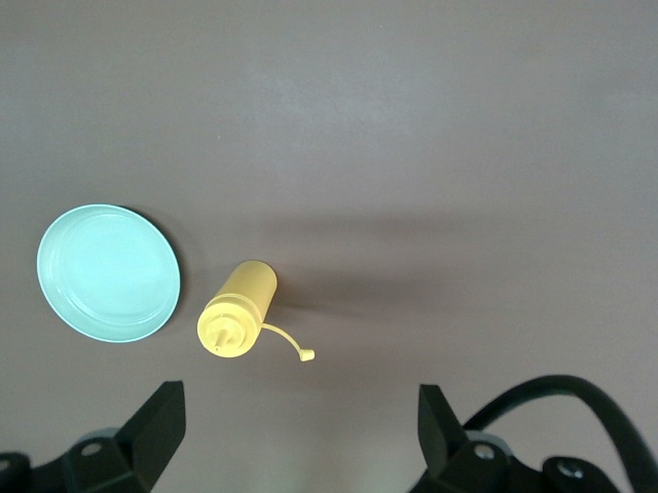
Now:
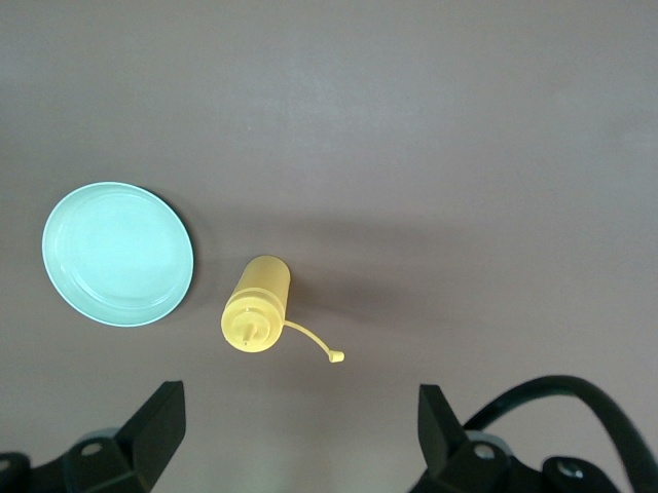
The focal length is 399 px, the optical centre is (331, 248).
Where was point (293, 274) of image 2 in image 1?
[279, 276]
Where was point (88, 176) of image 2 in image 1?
[73, 200]
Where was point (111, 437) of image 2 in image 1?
on the gripper
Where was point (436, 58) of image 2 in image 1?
[396, 43]
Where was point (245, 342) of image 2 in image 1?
[216, 348]
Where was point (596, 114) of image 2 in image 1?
[573, 80]
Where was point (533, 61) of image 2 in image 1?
[497, 33]
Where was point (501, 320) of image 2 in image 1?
[497, 304]
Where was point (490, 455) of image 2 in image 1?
on the gripper
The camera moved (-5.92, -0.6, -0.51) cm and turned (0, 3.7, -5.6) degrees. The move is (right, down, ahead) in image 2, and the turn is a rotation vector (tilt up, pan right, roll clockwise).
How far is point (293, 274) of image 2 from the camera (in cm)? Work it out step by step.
Match in image 1: (279, 276)
Lens distortion: small
Without the rotation = (279, 276) rotated by (0, -3.7, 5.6) degrees = (250, 270)
Disparity in x = 250 - 293 = -43 px
Pixels from centre = 250 - 331 = -81 px
Depth = (focal length × move right - pixels from centre × move ahead) / disparity = (399 × (-5.92) - (-81) × (-0.51)) / (-43) = (-2362.08 - 41.31) / (-43) = -2403.39 / (-43) = 55.9 cm
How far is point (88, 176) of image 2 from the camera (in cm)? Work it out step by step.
Match in image 1: (73, 200)
Lens distortion: small
Without the rotation = (73, 200) rotated by (0, -3.7, 5.6) degrees = (41, 170)
Disparity in x = 41 - 88 = -47 px
Pixels from centre = 41 - 331 = -290 px
Depth = (focal length × move right - pixels from centre × move ahead) / disparity = (399 × (-5.92) - (-290) × (-0.51)) / (-47) = (-2362.08 - 147.9) / (-47) = -2509.98 / (-47) = 53.4 cm
